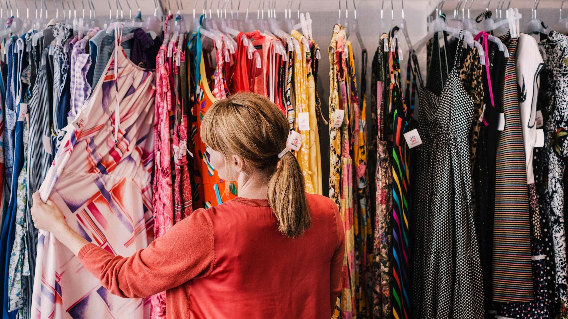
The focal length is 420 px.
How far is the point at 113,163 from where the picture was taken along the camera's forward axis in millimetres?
1636

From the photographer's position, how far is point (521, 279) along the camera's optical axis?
1.65 meters

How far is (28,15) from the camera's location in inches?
78.7

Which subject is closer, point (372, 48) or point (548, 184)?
point (548, 184)

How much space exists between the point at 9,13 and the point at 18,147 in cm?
81

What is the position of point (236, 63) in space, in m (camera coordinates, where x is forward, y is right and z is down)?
(1.74, -0.20, -0.40)

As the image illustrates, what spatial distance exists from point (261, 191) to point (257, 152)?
12 centimetres

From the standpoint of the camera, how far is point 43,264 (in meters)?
1.43

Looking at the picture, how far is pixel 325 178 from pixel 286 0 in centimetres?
91

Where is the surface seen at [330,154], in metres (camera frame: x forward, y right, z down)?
(1.69, 0.19, -0.02)

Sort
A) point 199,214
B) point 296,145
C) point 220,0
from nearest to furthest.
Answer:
point 199,214 < point 296,145 < point 220,0

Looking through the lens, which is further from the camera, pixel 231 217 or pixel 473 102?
pixel 473 102

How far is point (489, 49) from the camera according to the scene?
1.74 m

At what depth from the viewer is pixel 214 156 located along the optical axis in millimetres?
1067

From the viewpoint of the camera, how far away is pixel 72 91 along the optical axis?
156cm

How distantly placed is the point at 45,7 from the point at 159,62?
0.64m

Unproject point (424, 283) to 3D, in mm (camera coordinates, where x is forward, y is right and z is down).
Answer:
(1692, 564, 501)

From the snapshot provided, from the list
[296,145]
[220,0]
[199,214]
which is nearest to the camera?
[199,214]

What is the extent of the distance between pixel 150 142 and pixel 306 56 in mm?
740

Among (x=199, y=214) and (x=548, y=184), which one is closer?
(x=199, y=214)

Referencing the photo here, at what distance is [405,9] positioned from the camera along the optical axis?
2127mm

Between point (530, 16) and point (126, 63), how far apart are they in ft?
6.19

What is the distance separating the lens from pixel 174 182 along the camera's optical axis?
63.9 inches
